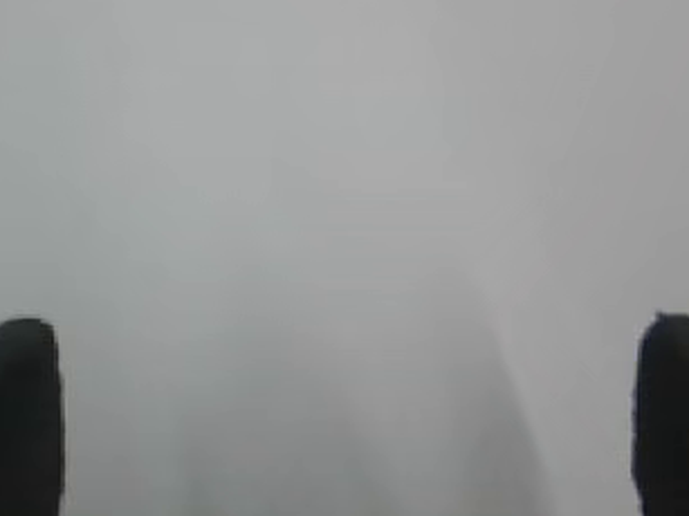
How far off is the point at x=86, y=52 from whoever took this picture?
Roughly 19.7 centimeters
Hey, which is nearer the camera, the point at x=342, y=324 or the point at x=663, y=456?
The point at x=663, y=456
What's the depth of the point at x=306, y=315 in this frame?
Roughly 17.3 centimeters
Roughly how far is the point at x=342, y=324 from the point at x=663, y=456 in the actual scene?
Roughly 6.8 centimeters
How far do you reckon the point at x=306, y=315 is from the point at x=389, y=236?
Roughly 1.9 centimeters
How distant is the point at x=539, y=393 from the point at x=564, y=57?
Roughly 6.5 centimeters
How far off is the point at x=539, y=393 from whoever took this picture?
Roughly 16.9 centimeters
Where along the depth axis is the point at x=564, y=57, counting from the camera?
Roughly 20.0 centimeters
